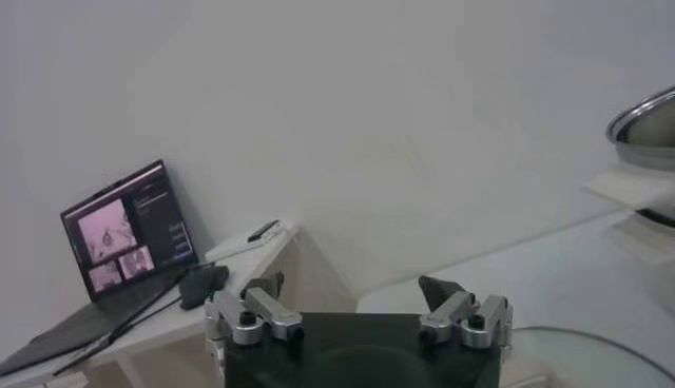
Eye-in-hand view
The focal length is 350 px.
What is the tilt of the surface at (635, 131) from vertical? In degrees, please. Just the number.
15
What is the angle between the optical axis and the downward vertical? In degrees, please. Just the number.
79
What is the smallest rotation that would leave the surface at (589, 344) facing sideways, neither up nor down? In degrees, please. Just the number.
90
